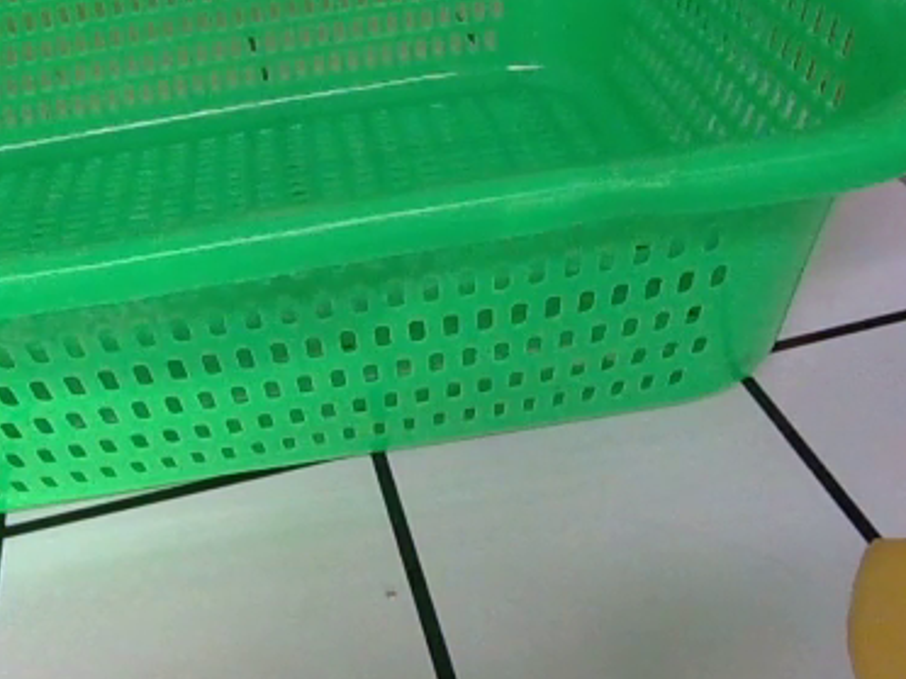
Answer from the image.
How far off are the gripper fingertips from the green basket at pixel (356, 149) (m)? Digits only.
0.285
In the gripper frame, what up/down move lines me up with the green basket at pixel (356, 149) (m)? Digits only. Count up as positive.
-0.059
